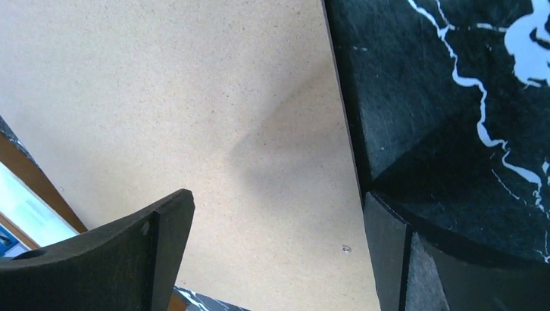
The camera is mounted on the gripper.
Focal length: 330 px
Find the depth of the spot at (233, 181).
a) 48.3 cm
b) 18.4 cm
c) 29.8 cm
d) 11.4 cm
b)
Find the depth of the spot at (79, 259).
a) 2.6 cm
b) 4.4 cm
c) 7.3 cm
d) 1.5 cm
c)
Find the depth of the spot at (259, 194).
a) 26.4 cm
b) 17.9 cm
b)
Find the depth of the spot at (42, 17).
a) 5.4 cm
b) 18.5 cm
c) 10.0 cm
b)
